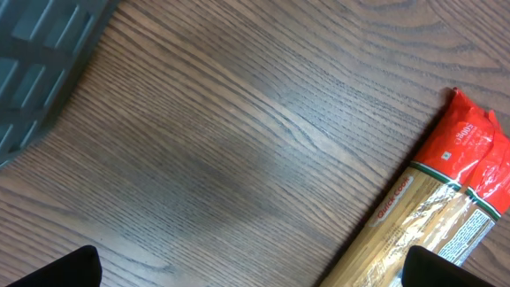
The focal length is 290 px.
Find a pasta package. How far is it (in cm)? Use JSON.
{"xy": [453, 191], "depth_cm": 21.8}
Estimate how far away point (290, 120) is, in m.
0.231
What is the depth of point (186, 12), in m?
0.215
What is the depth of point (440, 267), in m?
0.077
